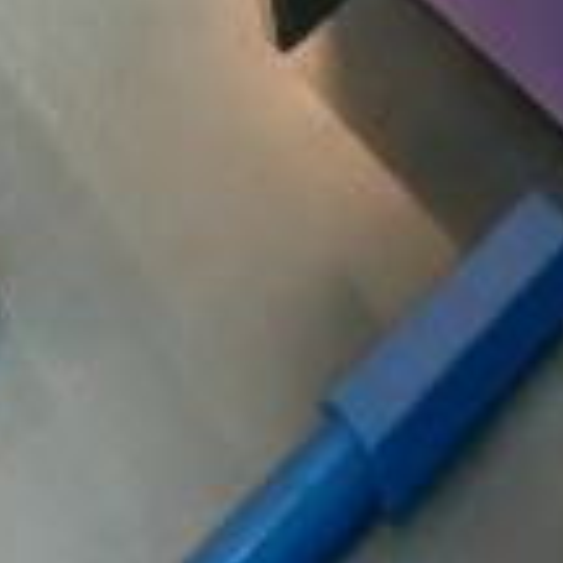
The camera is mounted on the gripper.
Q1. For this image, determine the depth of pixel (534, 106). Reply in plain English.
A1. Seen from the camera, pixel (534, 106) lies at a depth of 19.8 centimeters.

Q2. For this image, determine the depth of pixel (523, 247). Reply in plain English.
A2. Seen from the camera, pixel (523, 247) lies at a depth of 15.6 centimeters.

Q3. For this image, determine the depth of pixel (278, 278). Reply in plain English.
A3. Seen from the camera, pixel (278, 278) lies at a depth of 18.5 centimeters.

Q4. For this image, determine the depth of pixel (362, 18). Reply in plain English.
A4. Seen from the camera, pixel (362, 18) lies at a depth of 21.8 centimeters.

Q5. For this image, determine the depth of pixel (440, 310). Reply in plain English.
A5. Seen from the camera, pixel (440, 310) lies at a depth of 15.2 centimeters.

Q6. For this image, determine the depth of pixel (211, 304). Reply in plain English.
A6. Seen from the camera, pixel (211, 304) lies at a depth of 18.4 centimeters.

